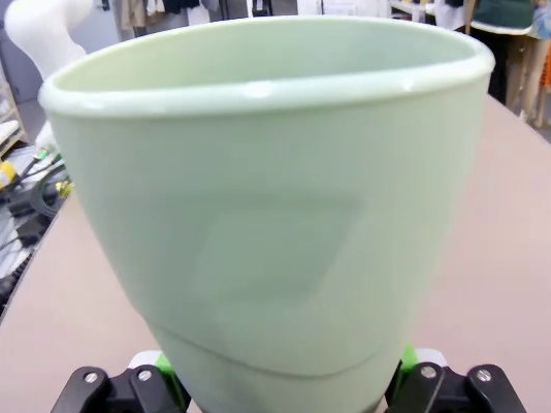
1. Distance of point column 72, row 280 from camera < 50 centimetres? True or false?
True
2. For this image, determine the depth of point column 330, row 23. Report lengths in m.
~0.105 metres
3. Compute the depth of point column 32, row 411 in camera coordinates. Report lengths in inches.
~7.3 inches
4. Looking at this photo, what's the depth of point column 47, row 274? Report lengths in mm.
~288 millimetres
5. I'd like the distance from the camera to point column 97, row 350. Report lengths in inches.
~8.9 inches
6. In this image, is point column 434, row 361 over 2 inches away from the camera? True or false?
True
